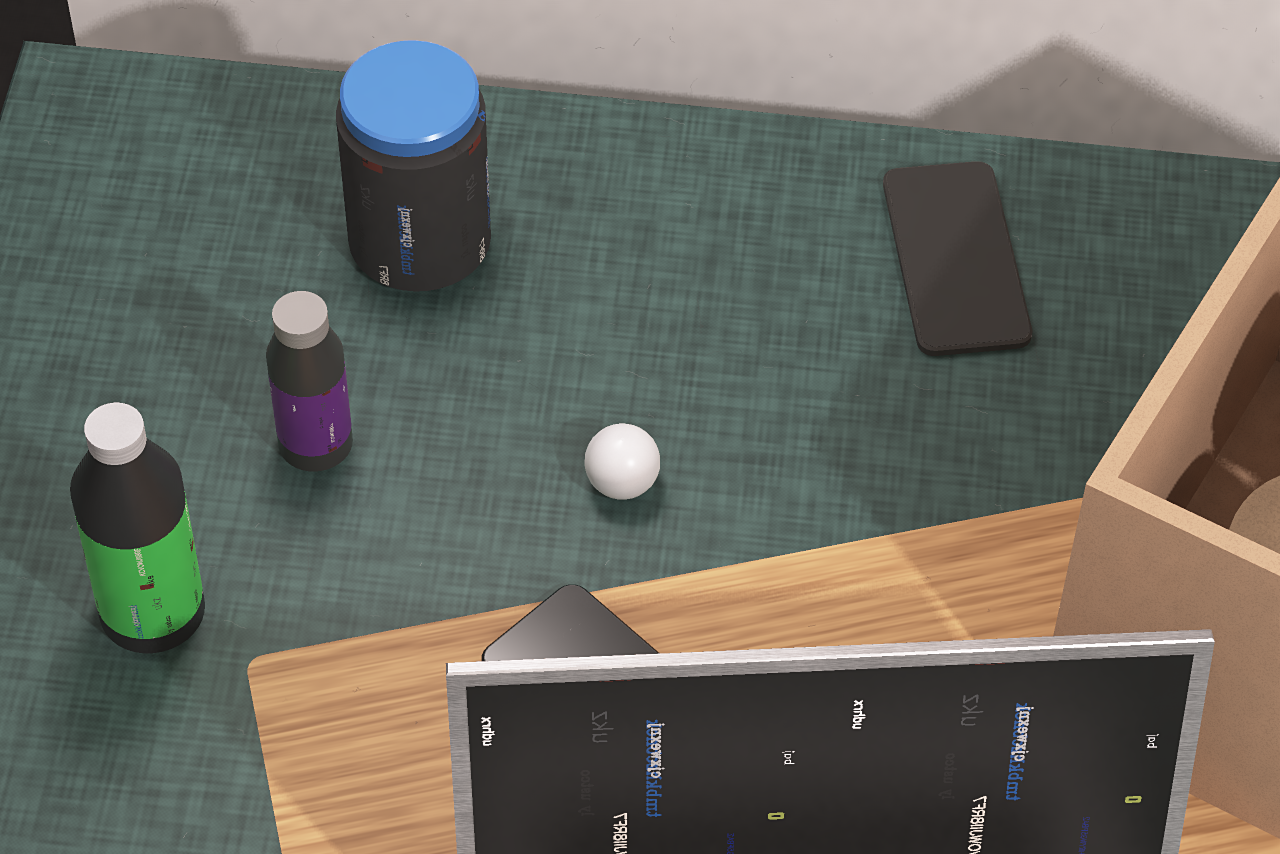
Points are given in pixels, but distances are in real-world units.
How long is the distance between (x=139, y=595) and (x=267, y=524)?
0.389 feet

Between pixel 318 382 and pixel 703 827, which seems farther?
pixel 318 382

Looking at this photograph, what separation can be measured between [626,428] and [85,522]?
12.36 inches

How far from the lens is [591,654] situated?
1736mm

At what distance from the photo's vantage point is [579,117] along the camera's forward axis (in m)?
1.977

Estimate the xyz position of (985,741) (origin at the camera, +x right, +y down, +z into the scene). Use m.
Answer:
(0.166, 0.151, 1.525)

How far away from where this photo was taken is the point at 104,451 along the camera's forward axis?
1615mm

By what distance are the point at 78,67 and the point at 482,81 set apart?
0.298 m

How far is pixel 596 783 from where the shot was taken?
1528 millimetres

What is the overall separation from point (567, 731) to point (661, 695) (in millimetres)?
50

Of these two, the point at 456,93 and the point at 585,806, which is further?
the point at 456,93

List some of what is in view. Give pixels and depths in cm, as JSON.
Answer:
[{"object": "phone", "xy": [956, 259], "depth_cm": 190.2}, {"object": "jar", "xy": [414, 165], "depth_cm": 179.7}]

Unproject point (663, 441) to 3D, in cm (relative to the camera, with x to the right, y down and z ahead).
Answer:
(1.4, 0.8, 183.1)

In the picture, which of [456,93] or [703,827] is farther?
[456,93]

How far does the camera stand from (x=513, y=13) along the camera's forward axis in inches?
82.97

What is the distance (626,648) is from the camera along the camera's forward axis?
68.45 inches

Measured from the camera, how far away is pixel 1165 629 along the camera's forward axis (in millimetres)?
1600

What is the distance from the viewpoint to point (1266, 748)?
1.628 meters
